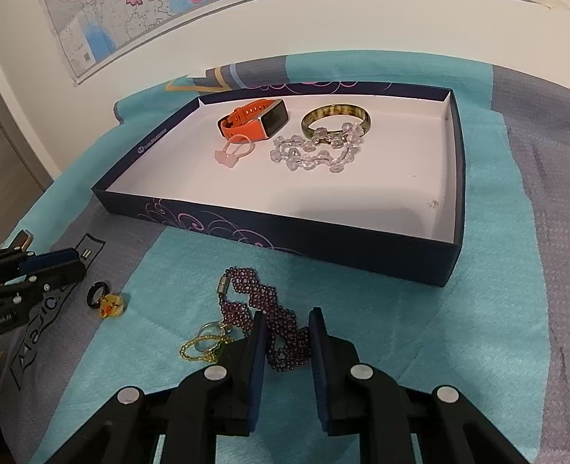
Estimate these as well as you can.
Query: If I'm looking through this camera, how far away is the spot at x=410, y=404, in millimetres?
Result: Roughly 64 mm from the viewpoint.
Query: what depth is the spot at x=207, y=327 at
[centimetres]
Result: About 14 cm from the camera.
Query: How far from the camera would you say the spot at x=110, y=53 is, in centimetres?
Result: The depth is 43 cm.
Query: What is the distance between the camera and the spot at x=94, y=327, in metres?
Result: Looks like 0.16 m.
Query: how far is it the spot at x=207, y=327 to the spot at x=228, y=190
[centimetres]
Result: The distance is about 11 cm.
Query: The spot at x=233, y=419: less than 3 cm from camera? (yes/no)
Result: no
